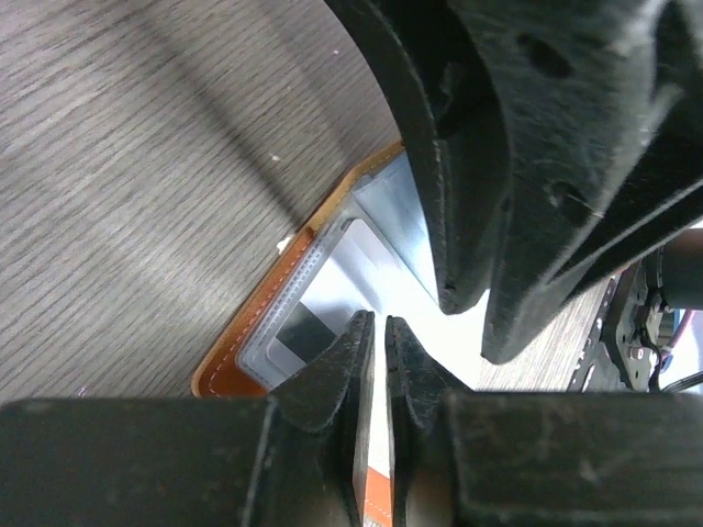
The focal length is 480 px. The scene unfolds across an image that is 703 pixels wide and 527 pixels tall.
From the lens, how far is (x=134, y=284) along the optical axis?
0.381 ft

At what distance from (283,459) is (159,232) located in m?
0.092

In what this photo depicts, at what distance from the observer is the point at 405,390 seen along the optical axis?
0.085m

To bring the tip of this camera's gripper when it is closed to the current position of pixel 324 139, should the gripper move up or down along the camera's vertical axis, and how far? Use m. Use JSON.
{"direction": "up", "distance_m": 0.058}

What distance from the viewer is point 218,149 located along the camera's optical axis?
0.130 metres

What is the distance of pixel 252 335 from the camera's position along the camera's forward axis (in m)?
0.134

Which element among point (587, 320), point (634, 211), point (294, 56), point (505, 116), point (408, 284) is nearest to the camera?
point (505, 116)

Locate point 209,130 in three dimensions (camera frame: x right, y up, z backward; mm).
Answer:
(-37, 35, -128)

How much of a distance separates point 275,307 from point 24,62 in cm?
8.0

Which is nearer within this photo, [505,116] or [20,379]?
[505,116]

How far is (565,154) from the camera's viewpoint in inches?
2.58

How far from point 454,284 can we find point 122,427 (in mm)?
113

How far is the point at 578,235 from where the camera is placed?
0.081 metres

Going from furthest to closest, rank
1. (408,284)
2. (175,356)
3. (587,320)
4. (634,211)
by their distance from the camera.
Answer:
(587,320)
(408,284)
(175,356)
(634,211)

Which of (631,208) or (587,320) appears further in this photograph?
(587,320)

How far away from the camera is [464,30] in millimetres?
85

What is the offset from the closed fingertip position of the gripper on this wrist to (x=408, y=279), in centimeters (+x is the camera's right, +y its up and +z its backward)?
(1.3, 1.3, -2.3)

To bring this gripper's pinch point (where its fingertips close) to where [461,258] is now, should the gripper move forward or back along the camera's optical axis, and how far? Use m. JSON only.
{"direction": "back", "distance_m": 0.020}

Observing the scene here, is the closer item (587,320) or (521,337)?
(521,337)

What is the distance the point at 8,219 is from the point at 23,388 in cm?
3.5

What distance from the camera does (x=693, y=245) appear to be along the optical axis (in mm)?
324

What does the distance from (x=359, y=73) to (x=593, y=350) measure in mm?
239

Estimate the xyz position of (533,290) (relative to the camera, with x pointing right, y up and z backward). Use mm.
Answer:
(40, -6, -103)

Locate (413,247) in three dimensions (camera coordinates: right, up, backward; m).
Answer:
(0.023, 0.006, -0.172)

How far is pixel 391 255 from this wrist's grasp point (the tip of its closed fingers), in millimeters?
28

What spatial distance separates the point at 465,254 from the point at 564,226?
0.048 m

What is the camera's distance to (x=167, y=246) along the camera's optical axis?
0.397 ft
